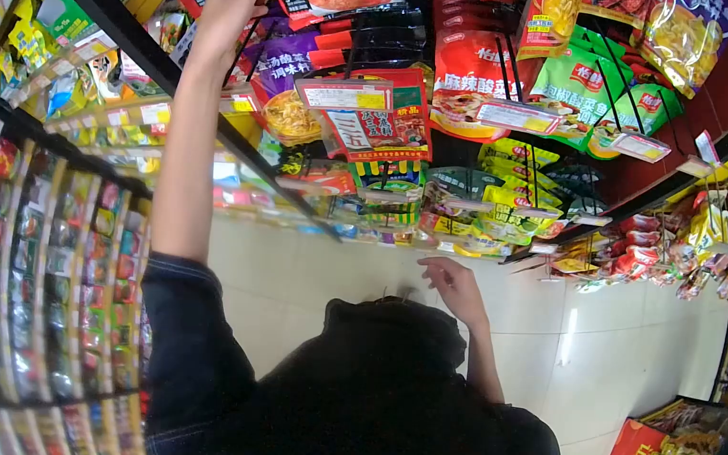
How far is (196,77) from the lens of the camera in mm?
216

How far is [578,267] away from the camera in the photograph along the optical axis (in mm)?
798

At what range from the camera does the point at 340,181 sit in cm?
79.3

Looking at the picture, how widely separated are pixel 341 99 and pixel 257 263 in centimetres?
142.5

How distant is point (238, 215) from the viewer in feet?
5.16

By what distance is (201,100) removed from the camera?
0.23 m

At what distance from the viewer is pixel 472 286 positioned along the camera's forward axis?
1.528ft

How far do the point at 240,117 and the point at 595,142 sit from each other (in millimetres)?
788

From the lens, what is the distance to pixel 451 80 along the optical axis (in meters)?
0.42

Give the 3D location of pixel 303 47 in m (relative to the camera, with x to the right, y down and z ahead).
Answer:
(-0.098, -0.299, 0.414)

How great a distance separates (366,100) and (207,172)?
7.53 inches

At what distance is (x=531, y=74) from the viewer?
369 millimetres

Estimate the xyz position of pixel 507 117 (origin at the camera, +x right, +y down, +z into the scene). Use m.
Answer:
(0.152, -0.111, 0.264)

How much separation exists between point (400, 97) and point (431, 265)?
0.29 m

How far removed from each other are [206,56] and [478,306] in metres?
0.51

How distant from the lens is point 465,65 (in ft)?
1.27

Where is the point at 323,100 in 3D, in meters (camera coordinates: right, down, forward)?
(-0.043, -0.138, 0.295)

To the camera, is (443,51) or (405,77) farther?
(443,51)

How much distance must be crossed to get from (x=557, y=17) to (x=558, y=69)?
195mm
